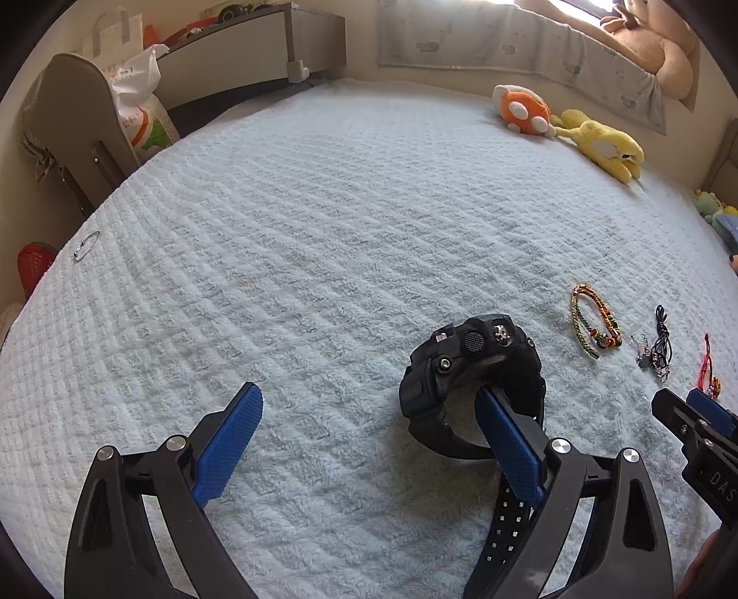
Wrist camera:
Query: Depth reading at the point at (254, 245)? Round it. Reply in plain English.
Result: The camera is 19 cm from the point at (254, 245).
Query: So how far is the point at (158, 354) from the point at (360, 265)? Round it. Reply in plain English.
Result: My estimate is 14 cm.
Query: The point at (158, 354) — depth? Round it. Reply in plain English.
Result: Around 14 cm.
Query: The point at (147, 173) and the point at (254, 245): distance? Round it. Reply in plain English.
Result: Around 34 cm.
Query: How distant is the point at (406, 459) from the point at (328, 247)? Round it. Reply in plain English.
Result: Approximately 14 cm.
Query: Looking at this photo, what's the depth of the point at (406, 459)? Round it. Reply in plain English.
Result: Close to 11 cm.
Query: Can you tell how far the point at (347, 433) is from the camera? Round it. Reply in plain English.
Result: About 12 cm from the camera.
